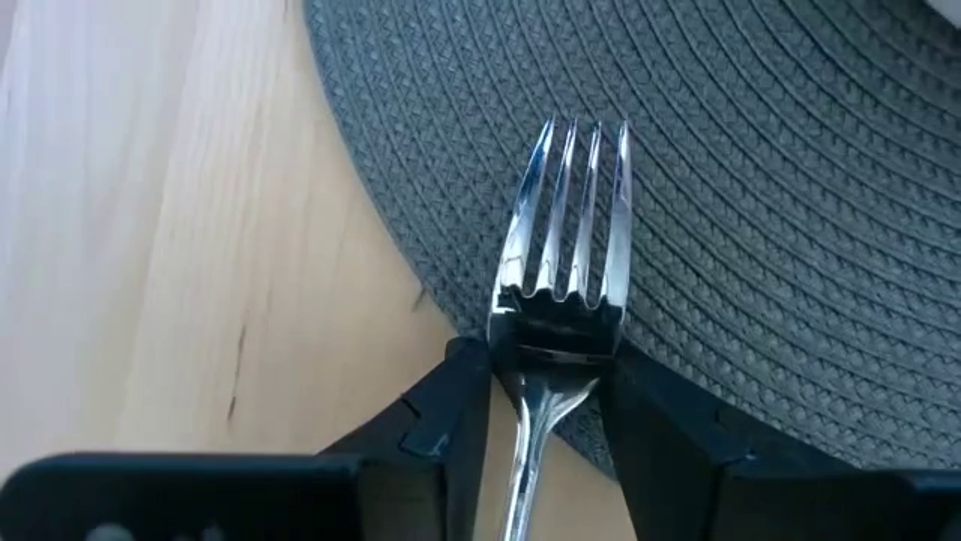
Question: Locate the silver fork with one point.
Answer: (551, 334)

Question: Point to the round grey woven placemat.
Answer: (781, 196)

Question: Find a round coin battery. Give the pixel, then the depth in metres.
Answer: This image doesn't seem to have a round coin battery in it.

